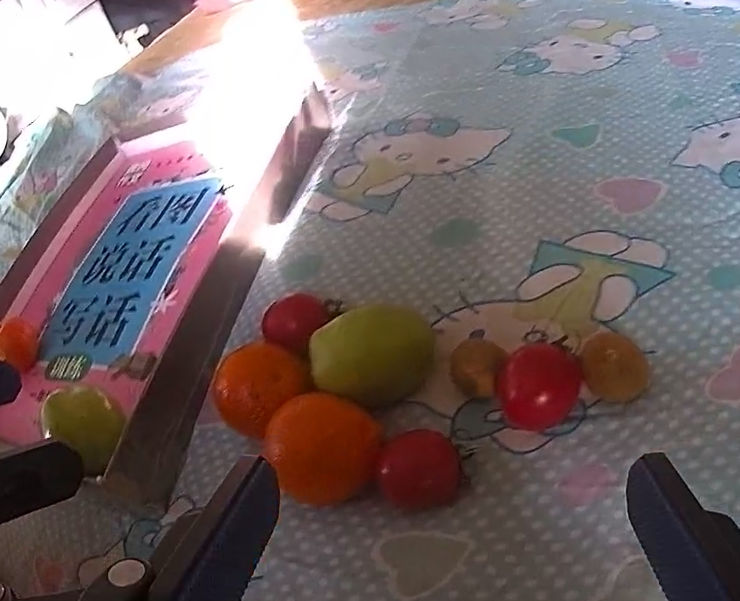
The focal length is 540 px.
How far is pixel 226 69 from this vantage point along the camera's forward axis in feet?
1.796

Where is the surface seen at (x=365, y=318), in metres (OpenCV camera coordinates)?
(-0.002, 0.007, 0.211)

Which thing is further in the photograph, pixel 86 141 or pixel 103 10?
pixel 103 10

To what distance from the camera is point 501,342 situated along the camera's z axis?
216 millimetres

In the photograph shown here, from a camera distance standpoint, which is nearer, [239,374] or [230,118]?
[239,374]

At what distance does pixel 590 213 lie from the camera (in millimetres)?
243

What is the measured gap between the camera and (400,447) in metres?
0.179

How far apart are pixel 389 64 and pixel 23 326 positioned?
352 mm

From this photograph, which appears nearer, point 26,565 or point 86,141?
point 26,565

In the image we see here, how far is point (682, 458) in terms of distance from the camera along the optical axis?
0.489 feet

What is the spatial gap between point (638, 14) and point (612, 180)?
253mm

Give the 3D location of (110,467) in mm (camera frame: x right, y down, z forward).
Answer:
(-107, 65, 191)

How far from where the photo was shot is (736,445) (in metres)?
0.142

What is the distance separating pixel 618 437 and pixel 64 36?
5.741ft

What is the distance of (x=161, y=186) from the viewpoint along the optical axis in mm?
398

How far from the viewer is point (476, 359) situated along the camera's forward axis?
0.663 feet

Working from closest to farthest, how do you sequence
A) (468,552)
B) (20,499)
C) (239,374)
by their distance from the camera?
1. (20,499)
2. (468,552)
3. (239,374)

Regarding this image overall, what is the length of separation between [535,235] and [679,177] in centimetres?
8.7

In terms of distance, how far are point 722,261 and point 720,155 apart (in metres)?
0.084

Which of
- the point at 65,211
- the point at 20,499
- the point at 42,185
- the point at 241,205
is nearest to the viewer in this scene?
the point at 20,499

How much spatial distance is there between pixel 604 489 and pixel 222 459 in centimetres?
15.7

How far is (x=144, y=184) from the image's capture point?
0.413 metres

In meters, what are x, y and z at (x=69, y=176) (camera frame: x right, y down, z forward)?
(-0.324, -0.131, 0.496)
